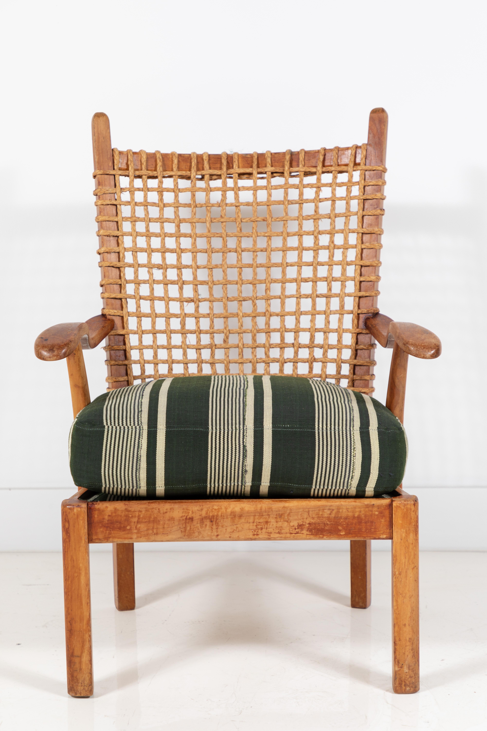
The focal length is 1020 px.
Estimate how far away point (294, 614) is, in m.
2.08
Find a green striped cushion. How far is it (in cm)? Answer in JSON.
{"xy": [236, 440], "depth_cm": 163.1}
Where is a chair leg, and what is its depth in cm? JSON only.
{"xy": [405, 596], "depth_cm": 167.7}
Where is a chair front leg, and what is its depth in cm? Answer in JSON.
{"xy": [77, 599], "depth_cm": 167.1}
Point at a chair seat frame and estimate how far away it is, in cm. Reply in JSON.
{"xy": [240, 527], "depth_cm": 166.1}
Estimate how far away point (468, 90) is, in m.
2.52
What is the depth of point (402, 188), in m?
2.54
